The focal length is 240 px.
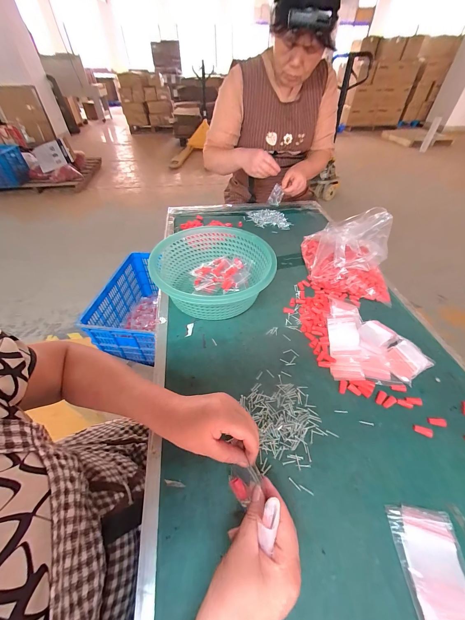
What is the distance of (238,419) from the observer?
26.8 cm

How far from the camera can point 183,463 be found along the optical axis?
33.8cm

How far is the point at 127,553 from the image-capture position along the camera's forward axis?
284mm

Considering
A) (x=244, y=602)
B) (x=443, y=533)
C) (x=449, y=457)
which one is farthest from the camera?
(x=449, y=457)

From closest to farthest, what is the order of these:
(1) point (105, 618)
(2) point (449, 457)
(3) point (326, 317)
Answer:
1. (1) point (105, 618)
2. (2) point (449, 457)
3. (3) point (326, 317)

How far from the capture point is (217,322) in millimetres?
532

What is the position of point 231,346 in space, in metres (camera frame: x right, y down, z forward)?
(-0.003, 0.076, 0.490)

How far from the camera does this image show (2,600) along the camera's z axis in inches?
6.02

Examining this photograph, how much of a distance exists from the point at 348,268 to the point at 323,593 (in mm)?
549

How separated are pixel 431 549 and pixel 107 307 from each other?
142.6cm

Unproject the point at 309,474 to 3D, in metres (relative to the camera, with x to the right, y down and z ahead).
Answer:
(0.108, 0.231, 0.333)

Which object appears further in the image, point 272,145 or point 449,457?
point 272,145

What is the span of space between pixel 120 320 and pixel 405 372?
1.43 metres

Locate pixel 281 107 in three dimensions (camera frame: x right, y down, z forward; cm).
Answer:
(18.4, -76.5, 89.7)

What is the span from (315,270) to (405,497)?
46.9 centimetres

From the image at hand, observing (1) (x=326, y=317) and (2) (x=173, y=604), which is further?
(1) (x=326, y=317)

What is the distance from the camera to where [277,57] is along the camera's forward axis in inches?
30.07

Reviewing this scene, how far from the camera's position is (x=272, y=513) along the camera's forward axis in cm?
22.1

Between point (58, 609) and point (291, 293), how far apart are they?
1.901ft

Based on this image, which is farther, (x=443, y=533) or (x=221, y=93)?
(x=221, y=93)

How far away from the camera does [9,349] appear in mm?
255

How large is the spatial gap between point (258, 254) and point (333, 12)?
63.4 centimetres

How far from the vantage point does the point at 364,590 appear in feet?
0.87
